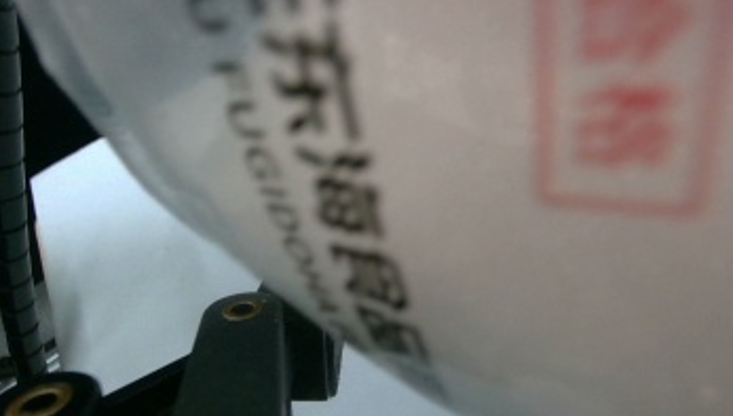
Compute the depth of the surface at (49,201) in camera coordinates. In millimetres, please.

304 mm

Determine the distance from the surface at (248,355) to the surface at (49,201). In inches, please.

11.7 in

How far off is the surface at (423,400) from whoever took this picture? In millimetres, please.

155 mm

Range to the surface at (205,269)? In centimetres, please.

22.6 cm

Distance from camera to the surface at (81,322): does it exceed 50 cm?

no

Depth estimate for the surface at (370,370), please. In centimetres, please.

16.7 cm

